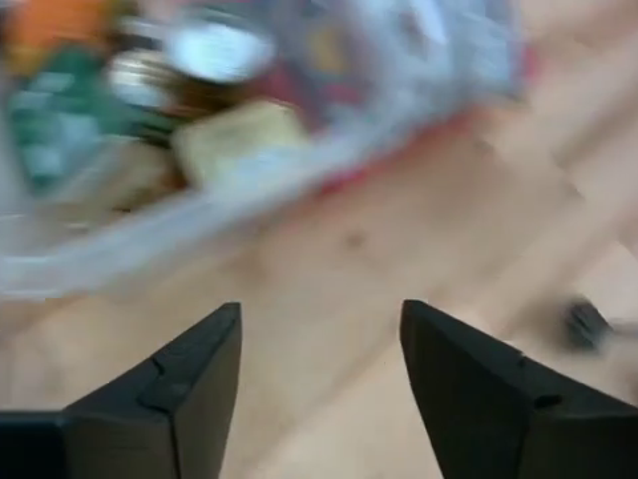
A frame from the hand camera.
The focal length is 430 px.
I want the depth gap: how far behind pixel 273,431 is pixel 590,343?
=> 8cm
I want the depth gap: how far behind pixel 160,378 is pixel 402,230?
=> 26cm
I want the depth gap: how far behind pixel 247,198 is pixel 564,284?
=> 15cm
